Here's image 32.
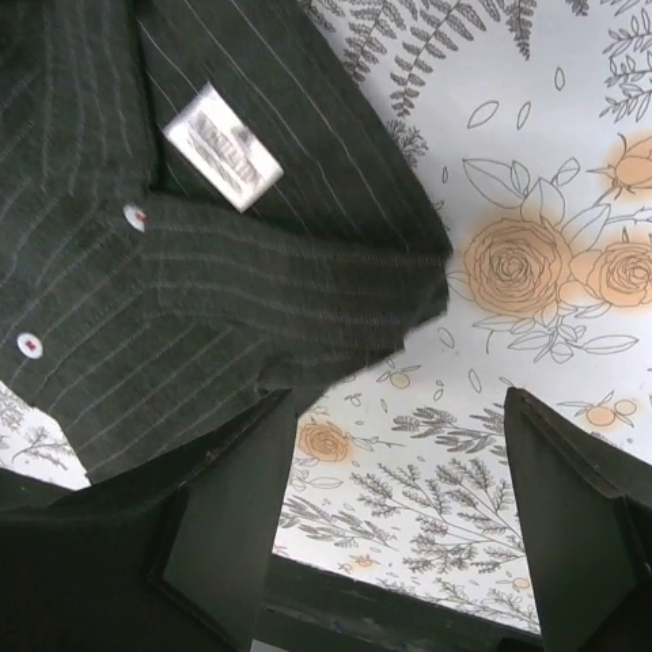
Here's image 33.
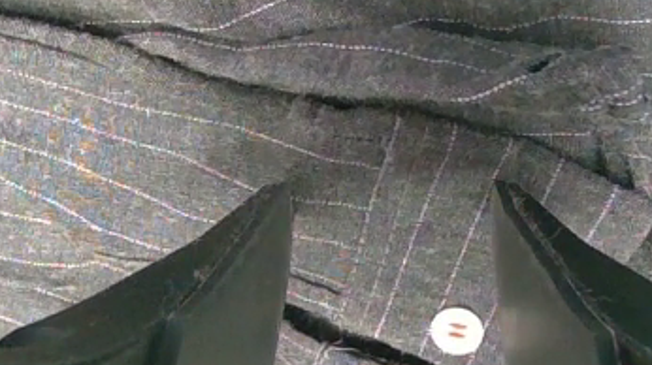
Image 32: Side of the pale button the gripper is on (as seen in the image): right
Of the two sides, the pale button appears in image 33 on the right.
